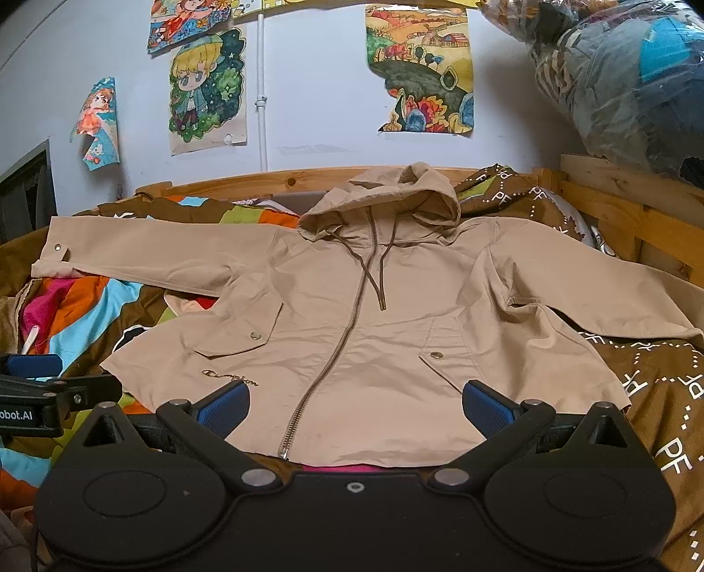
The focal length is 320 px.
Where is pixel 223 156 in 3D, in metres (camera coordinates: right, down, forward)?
(-0.366, -0.407, 0.797)

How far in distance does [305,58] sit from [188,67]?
0.364 m

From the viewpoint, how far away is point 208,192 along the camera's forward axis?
77.2cm

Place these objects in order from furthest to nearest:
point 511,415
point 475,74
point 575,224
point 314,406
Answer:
point 475,74, point 575,224, point 314,406, point 511,415

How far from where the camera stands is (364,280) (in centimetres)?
53.9

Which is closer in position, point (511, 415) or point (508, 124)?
point (511, 415)

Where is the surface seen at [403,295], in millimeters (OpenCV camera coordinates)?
(75, -11, 509)

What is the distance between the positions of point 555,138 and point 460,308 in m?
0.621

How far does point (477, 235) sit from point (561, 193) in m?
0.325

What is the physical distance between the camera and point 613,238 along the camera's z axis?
0.444m

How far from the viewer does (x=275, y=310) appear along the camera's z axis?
481mm

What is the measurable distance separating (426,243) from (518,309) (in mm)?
250

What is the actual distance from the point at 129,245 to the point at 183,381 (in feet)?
1.201

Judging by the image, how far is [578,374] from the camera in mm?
243

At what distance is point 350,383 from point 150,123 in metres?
0.998

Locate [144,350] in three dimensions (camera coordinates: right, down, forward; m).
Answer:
(-0.271, 0.061, 0.355)

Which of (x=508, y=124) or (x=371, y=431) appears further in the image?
(x=508, y=124)

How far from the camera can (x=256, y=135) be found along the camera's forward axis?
769mm

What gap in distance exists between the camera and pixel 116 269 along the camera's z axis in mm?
465

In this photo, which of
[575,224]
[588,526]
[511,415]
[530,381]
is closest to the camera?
[588,526]

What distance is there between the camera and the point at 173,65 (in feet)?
2.216

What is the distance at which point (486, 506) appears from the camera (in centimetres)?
4.5

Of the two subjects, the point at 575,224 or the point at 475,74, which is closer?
the point at 575,224
